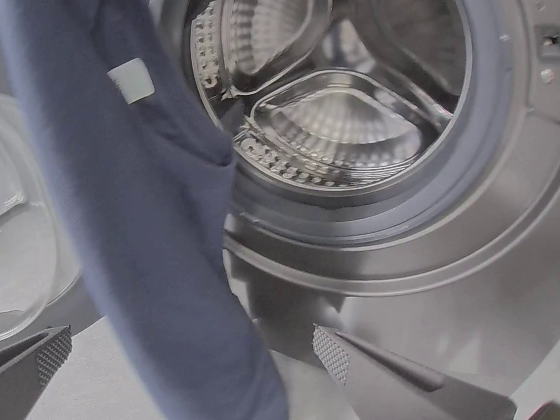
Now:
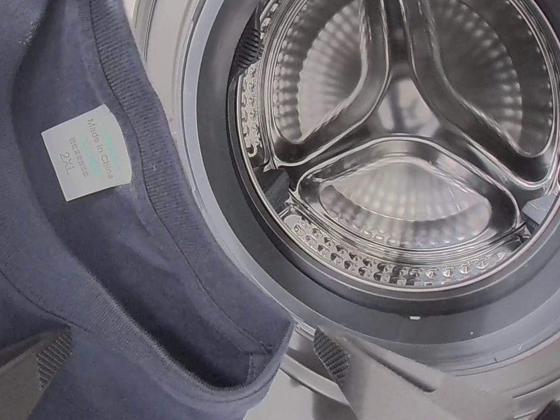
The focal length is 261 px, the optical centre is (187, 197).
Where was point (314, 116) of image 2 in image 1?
[269, 50]
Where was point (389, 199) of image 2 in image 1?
[334, 125]
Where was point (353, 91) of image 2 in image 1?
[299, 29]
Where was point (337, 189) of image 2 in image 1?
[287, 116]
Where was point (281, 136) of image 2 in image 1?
[238, 68]
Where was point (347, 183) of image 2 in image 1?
[296, 110]
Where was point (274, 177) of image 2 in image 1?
[228, 105]
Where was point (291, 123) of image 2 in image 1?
[247, 56]
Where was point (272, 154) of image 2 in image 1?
[229, 84]
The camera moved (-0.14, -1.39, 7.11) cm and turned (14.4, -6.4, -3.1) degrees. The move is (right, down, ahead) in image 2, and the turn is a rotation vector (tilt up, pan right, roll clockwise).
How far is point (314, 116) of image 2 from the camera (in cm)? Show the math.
In image 1: (269, 50)
Lens distortion: too large to triangulate
Depth ≈ 41.8 cm
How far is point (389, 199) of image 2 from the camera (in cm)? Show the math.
In image 1: (334, 125)
Lens distortion: too large to triangulate
Depth ≈ 36.0 cm
